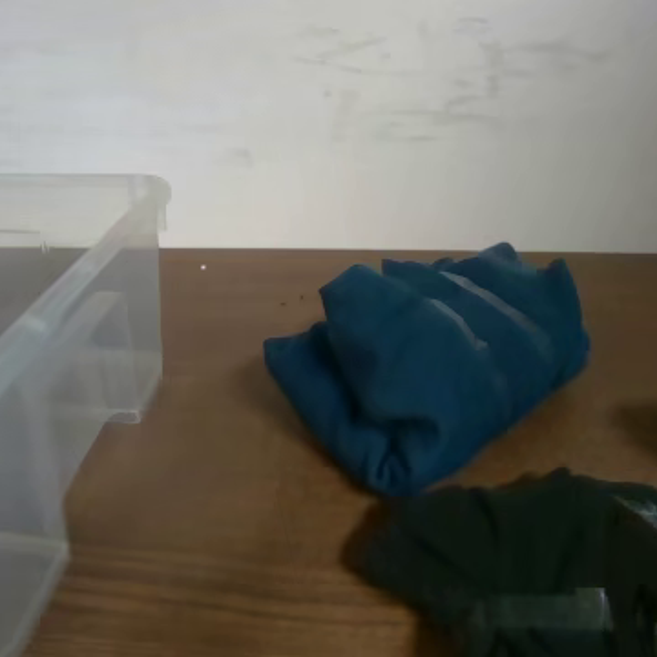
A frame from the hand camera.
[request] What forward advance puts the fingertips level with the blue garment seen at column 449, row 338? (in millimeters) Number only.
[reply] 204
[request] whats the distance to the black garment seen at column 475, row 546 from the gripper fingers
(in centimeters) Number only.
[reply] 19.4
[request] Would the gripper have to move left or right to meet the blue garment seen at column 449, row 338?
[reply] right
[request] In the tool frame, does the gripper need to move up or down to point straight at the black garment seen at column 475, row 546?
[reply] down
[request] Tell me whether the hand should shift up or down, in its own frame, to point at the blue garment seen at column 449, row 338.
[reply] down
